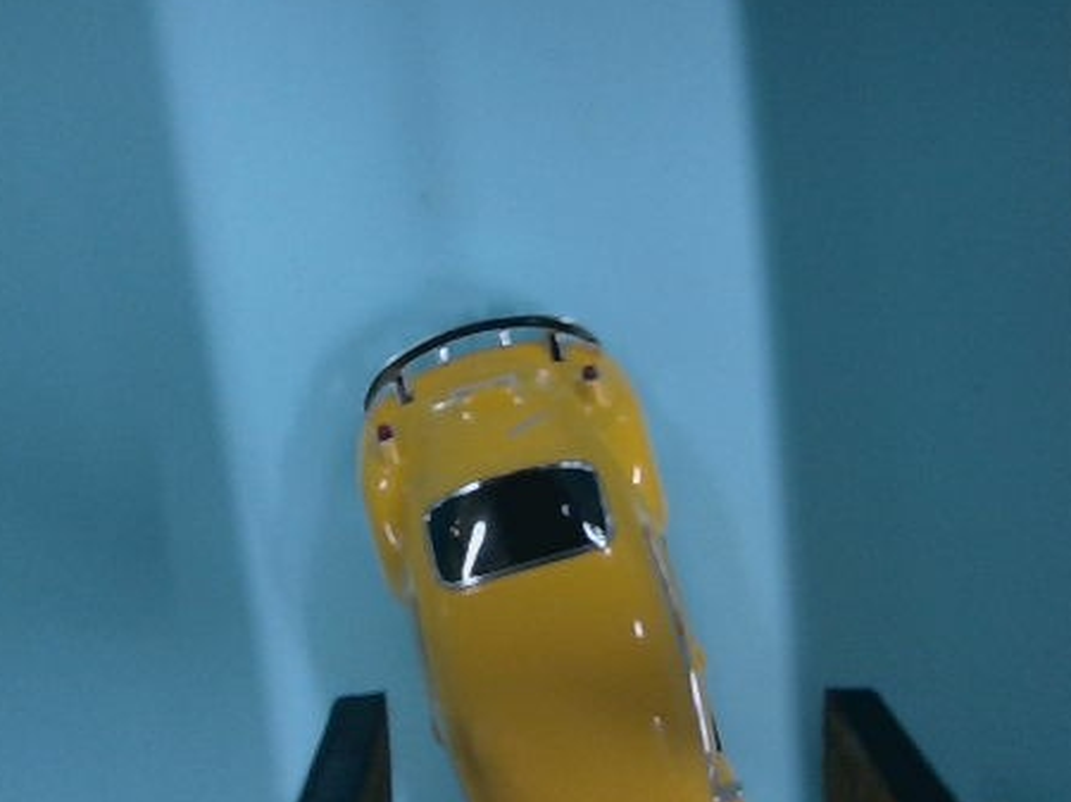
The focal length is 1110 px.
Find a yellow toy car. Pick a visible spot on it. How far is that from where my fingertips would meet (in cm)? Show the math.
Where the fingertips would meet: at (602, 748), depth ≈ 16.0 cm
Yellow toy car: at (512, 493), depth ≈ 16.2 cm
Forward = object depth − fingertip depth = 16.2 − 16.0 = 0.2 cm
Right of the fingertips ≈ -1.3 cm
Down from the fingertips ≈ -3.7 cm
Total distance = √(forward² + right² + down²) = √(0.2² + (-1.3)² + (-3.7)²) = 3.9 cm
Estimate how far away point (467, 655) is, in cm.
16.1
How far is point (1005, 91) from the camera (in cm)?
19.8
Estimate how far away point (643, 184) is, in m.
0.20
